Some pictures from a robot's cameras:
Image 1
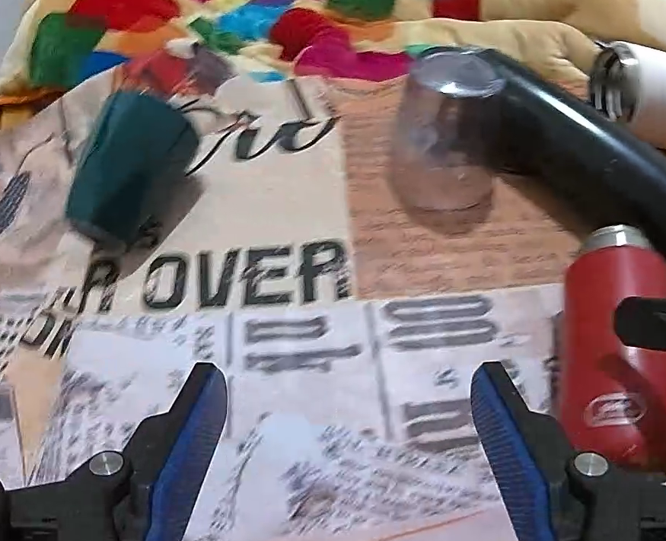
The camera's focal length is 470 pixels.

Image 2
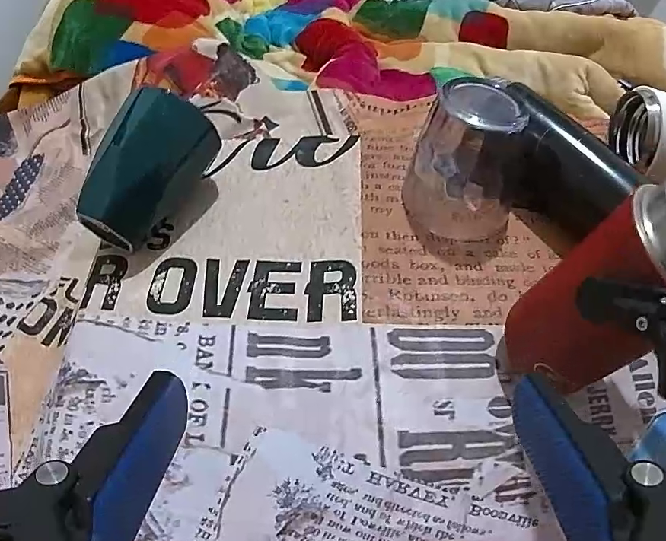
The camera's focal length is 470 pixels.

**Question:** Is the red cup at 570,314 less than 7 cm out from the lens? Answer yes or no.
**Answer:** No

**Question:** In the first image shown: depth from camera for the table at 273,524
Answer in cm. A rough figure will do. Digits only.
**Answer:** 18

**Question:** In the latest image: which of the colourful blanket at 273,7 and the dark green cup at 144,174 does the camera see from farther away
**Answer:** colourful blanket

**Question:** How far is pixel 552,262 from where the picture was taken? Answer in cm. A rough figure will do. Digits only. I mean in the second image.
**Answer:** 28

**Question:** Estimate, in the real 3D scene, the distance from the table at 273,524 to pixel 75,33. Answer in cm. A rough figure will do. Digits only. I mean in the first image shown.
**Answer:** 67

